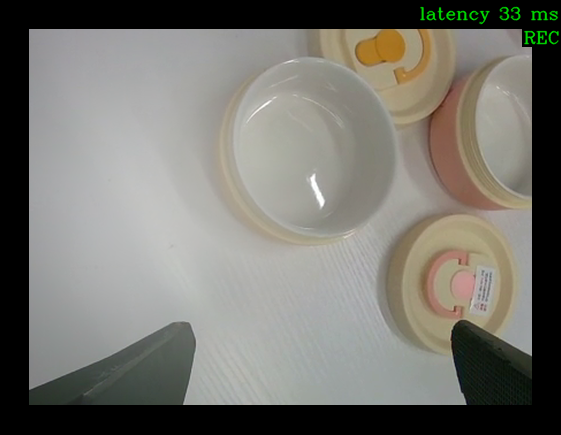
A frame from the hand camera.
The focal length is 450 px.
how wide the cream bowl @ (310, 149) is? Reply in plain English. Something like 11.4 cm.
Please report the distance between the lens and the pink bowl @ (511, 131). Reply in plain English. 38.0 cm.
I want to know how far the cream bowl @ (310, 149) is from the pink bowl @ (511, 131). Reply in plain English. That's roughly 18.5 cm.
